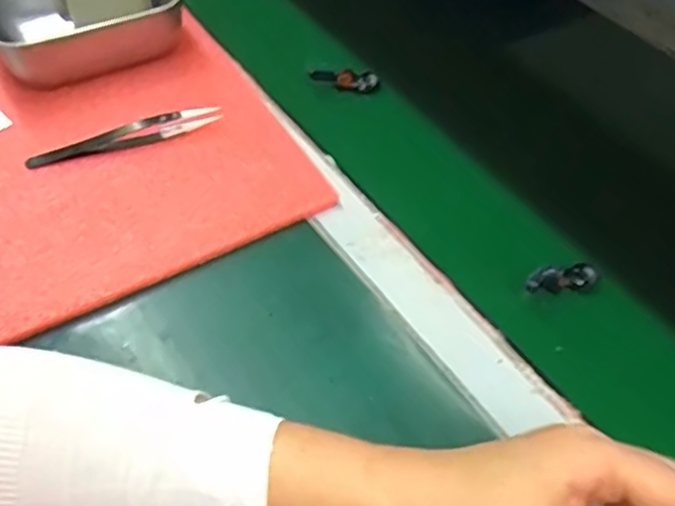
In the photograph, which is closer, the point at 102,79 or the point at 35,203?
the point at 35,203

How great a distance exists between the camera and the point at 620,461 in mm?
247

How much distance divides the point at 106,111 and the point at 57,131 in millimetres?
35

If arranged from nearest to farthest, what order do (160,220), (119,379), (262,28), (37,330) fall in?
1. (119,379)
2. (37,330)
3. (160,220)
4. (262,28)

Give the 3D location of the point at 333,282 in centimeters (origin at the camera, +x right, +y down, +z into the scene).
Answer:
(-0.2, 1.7, 38.1)

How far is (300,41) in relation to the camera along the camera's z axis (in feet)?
2.086

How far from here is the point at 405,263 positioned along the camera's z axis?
39.2 cm

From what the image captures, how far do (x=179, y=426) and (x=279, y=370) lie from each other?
8.9 centimetres

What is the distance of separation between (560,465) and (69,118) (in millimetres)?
379

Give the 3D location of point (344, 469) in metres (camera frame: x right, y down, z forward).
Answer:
(0.003, 0.083, 0.256)

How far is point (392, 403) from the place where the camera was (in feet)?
1.107

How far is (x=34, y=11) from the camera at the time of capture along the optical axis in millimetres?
499

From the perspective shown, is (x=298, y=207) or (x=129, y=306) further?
(x=298, y=207)

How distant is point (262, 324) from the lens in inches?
14.41

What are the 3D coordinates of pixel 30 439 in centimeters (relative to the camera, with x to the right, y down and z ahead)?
(-11.7, 7.1, 25.4)

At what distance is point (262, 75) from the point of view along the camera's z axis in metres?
0.635

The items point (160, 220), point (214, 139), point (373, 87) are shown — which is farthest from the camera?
point (373, 87)

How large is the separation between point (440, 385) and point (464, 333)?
35 millimetres

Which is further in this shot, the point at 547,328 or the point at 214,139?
the point at 547,328

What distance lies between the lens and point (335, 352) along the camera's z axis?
0.354 meters

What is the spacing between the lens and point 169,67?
48.8 cm

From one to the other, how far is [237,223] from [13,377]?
163 mm
